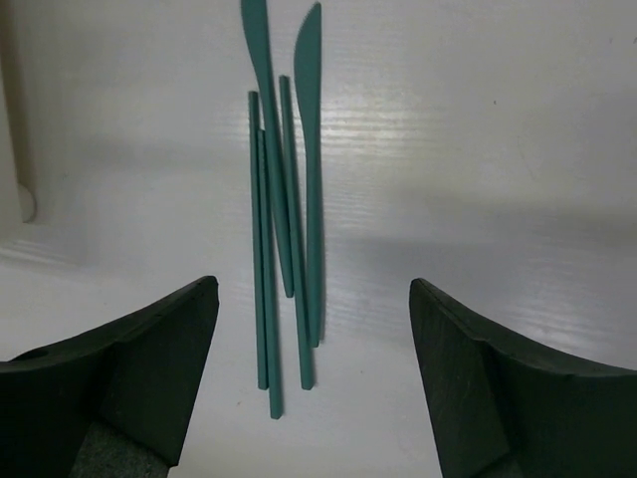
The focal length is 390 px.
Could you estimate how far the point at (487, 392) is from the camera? 0.075 m
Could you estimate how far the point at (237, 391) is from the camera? 0.274 m
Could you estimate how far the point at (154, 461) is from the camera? 0.095 m
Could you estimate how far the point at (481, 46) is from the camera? 0.177 m
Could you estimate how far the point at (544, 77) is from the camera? 0.171 m
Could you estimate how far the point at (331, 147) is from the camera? 0.211 m
